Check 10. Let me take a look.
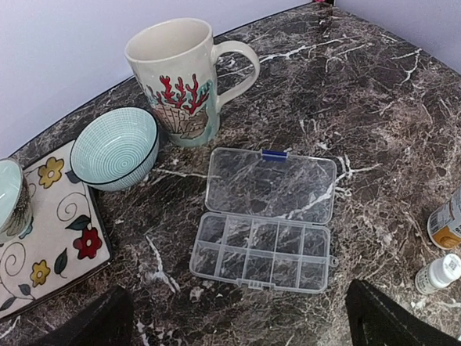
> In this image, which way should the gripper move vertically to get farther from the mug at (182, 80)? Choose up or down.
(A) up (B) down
B
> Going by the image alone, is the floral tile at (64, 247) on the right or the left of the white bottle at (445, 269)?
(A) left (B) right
A
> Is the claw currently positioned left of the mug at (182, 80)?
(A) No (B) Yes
A
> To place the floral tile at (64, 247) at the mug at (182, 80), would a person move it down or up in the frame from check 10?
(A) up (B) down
A
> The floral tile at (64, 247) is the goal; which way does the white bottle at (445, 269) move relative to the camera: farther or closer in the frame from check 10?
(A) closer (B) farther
B
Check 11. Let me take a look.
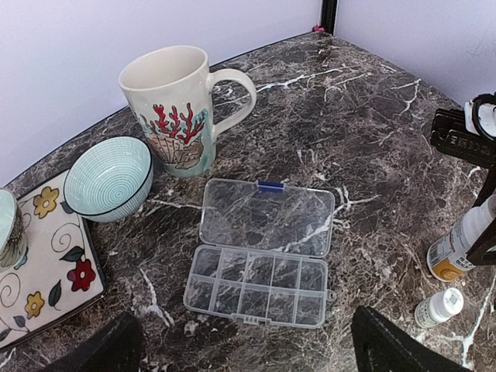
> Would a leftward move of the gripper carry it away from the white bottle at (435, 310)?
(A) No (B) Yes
B
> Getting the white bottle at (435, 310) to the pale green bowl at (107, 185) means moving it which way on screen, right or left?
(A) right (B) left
B
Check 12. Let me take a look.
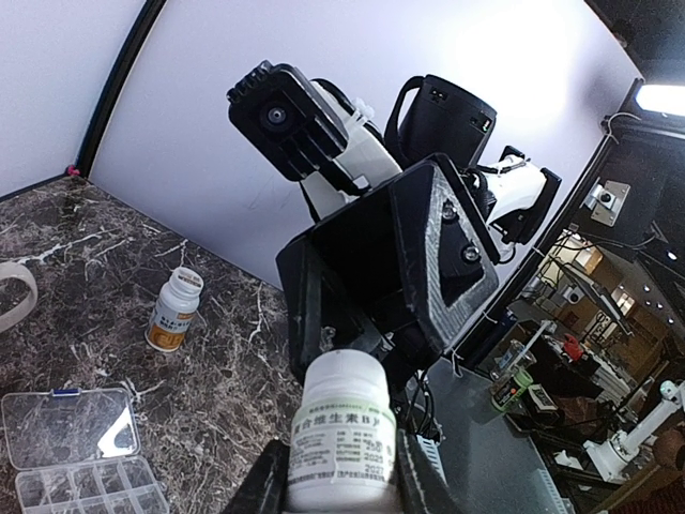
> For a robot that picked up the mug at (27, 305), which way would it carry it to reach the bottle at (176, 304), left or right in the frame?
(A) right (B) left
A
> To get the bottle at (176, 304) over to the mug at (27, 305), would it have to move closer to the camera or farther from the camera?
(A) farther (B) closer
B
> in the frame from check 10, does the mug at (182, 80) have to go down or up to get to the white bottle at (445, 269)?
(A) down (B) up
A
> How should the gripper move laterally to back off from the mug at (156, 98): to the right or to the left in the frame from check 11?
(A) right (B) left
A
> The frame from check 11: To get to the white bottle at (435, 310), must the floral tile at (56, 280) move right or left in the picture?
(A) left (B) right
B
